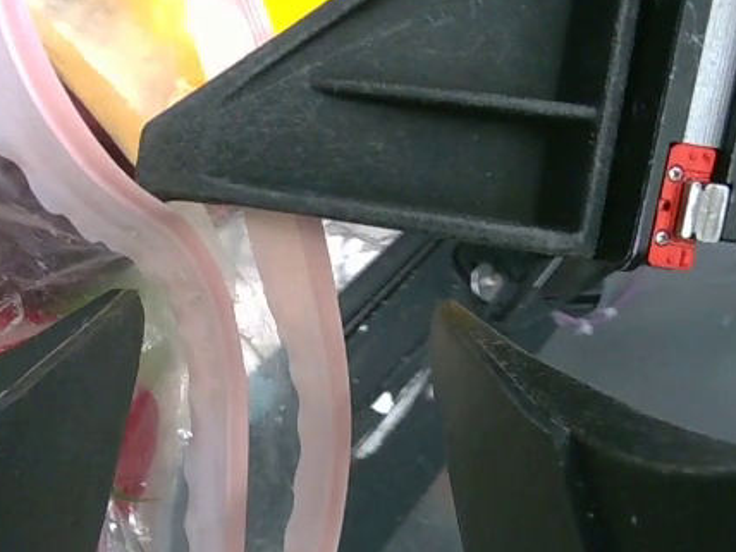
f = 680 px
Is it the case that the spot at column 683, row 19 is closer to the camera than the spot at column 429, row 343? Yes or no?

yes

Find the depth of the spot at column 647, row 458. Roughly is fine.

I'd say 71 millimetres.

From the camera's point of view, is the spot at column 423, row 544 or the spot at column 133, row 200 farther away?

That's the spot at column 423, row 544.

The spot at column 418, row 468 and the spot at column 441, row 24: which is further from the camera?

I'd go with the spot at column 418, row 468.

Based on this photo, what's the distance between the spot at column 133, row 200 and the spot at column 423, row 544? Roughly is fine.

About 427 millimetres, straight-line.

